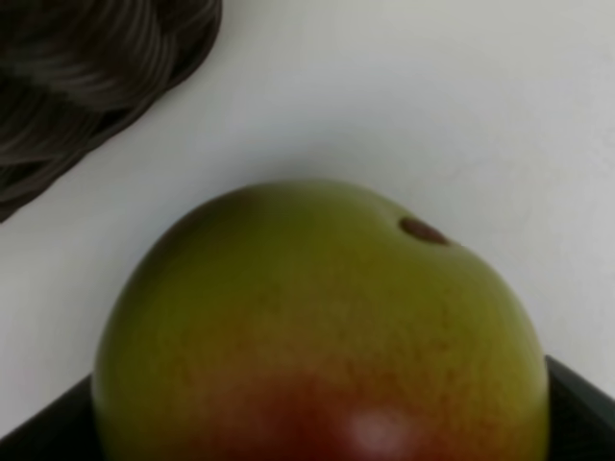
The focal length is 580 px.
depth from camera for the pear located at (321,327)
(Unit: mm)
75

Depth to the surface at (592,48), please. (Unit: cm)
12.6

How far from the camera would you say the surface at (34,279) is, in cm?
13.3

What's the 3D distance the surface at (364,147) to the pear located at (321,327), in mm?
63

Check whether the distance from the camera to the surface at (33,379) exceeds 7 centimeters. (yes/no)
Yes

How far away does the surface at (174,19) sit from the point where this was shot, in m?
0.087

